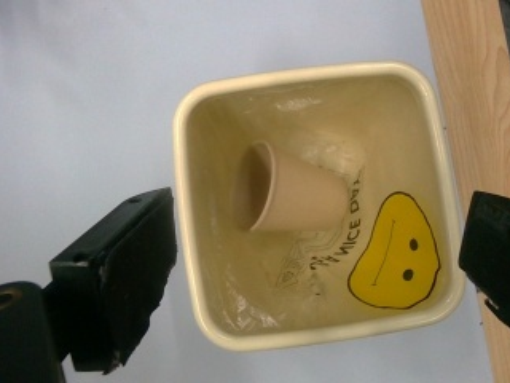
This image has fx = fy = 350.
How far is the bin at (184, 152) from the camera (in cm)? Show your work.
Actual size ≈ 15.8 cm
Edges: (297, 70), (336, 340)
Apparent size = √((336 - 297)² + (340 - 70)²) = 273 px
Depth = focal length · actual size / apparent size = 350 · 15.8 / 273 = 20.3 cm
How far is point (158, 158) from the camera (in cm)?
34.7
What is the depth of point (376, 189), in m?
0.28
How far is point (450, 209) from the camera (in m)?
0.21
